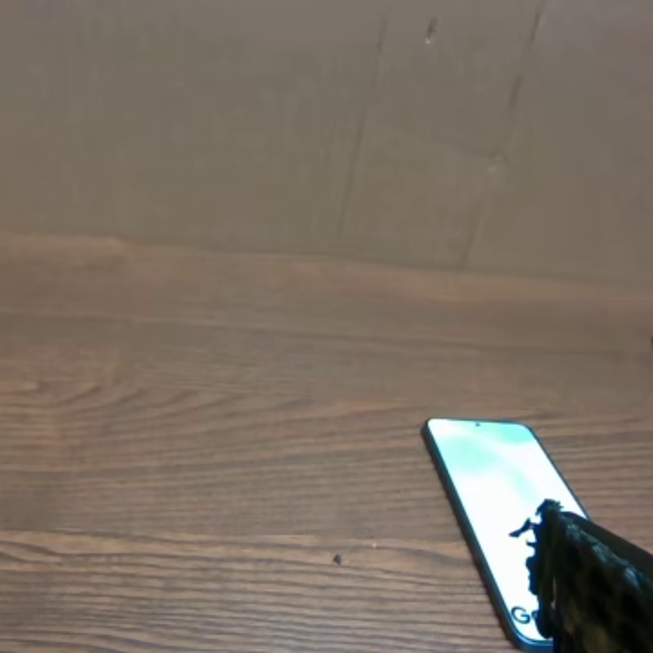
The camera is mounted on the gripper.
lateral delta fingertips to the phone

Right: 0.148 meters

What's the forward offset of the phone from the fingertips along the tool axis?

0.218 meters

